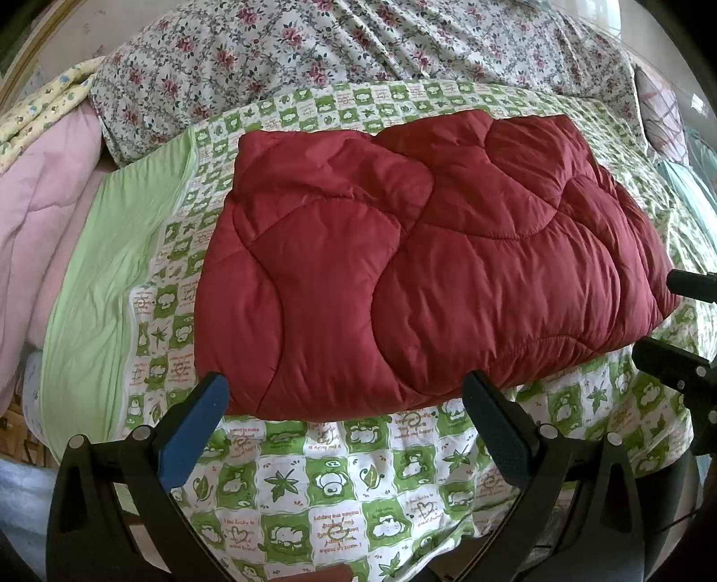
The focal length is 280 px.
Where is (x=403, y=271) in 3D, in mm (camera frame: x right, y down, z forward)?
(38, -15, 179)

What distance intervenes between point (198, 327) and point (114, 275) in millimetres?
337

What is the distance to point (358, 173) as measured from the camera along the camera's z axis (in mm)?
235

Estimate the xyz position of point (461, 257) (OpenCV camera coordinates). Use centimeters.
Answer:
(7.6, -2.3, 17.0)

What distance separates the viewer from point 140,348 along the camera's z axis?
0.28 m

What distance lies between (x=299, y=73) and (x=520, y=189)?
20.51 inches

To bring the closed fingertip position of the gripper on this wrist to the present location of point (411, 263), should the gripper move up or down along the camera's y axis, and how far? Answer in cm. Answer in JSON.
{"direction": "up", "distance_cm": 5.5}

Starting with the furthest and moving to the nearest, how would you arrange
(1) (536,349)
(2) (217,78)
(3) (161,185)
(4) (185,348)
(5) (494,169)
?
(3) (161,185) > (2) (217,78) > (4) (185,348) > (5) (494,169) > (1) (536,349)

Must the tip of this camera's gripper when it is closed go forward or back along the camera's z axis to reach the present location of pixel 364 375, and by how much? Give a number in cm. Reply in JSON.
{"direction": "forward", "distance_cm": 3.2}

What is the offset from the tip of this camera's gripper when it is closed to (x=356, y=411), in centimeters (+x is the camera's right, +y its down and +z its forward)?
(0.7, 4.3, 4.1)

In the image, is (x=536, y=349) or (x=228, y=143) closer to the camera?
(x=536, y=349)

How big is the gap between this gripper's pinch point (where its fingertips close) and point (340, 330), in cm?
4.2

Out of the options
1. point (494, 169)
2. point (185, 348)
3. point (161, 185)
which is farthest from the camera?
point (161, 185)

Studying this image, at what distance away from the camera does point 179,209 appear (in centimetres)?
42.1

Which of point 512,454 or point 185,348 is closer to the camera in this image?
point 512,454

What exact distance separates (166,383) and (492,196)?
0.37 metres

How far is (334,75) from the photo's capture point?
0.46 meters

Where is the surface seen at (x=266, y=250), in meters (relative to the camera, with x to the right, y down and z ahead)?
(-0.063, -0.034, 0.212)

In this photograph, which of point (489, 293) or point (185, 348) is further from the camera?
point (185, 348)

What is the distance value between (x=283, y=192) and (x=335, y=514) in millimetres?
274

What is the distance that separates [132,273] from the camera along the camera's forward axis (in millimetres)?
356

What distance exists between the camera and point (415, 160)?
24.2 centimetres

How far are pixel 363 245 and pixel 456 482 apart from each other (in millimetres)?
225

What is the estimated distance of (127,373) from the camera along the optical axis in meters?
0.27

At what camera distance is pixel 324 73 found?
453mm

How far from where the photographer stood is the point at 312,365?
16.8 cm

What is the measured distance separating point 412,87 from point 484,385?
62.2cm
